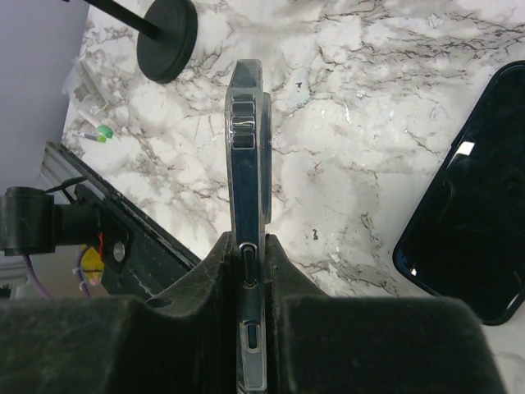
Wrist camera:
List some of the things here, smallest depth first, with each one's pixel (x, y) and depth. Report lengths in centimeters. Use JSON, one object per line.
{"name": "black round stand base", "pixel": [162, 59], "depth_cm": 39.9}
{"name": "green marker", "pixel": [103, 130], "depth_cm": 51.0}
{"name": "green marker", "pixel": [101, 139], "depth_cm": 51.7}
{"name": "clear plastic bag", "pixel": [87, 92], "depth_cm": 54.1}

